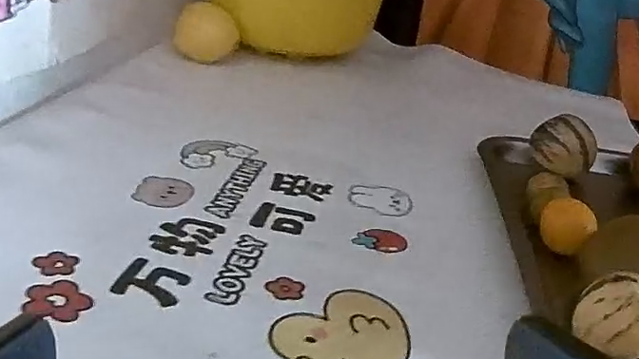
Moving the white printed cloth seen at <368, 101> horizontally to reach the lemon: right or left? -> left
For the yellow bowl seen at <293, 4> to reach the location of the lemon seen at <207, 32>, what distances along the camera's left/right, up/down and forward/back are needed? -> left: 78 mm, down: 28 mm, back: 9 mm
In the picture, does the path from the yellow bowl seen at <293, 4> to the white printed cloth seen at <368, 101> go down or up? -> down
